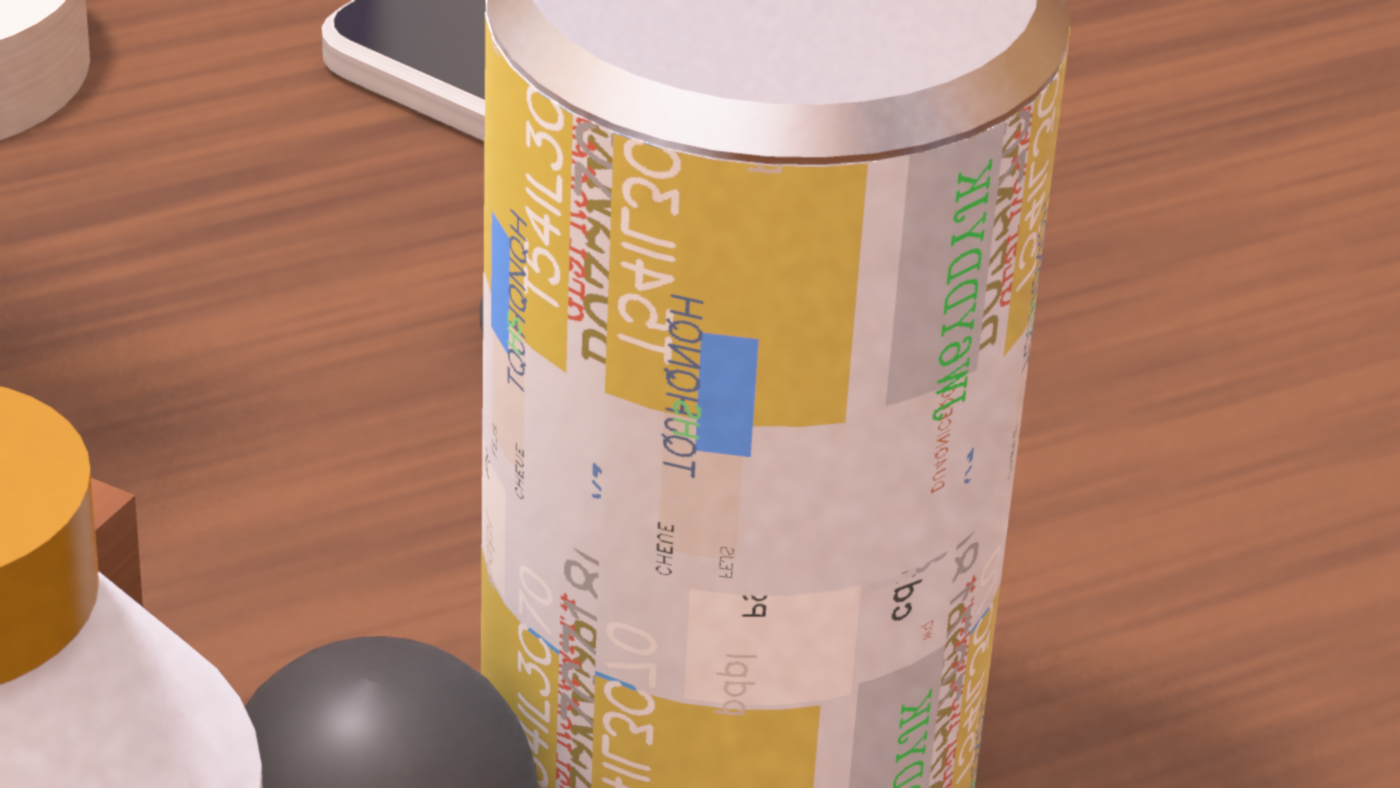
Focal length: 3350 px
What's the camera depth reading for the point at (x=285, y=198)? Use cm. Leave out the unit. 55.5
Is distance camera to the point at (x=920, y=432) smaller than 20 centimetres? no
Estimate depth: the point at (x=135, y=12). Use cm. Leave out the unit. 60.2
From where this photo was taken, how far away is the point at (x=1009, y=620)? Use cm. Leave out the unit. 47.6
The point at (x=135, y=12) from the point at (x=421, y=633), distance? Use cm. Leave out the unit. 18.0
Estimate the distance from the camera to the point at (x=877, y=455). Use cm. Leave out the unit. 37.9
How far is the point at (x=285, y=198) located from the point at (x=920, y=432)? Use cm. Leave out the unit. 20.2
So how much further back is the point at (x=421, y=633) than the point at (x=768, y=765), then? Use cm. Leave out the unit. 6.5
